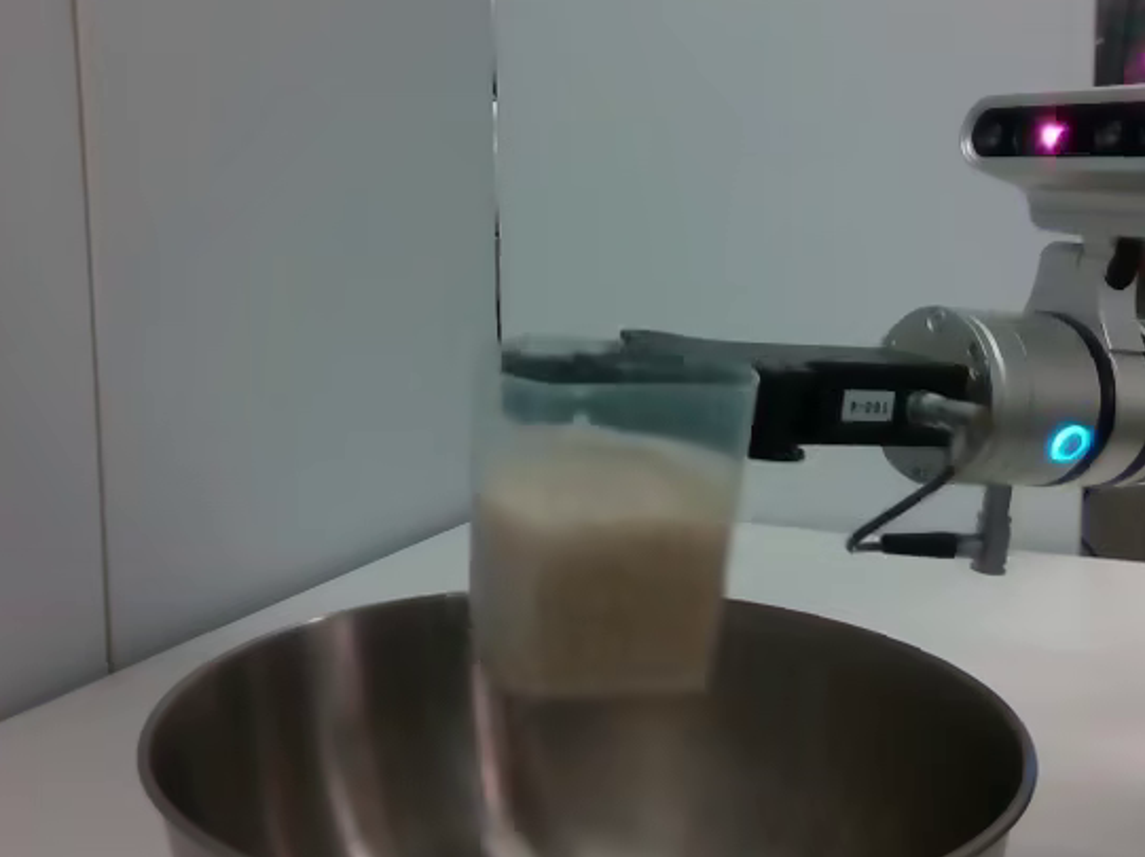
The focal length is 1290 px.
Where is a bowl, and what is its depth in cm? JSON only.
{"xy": [293, 741], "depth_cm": 37.6}
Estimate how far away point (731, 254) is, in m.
0.883
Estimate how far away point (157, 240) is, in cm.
66.0
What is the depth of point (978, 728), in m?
0.316
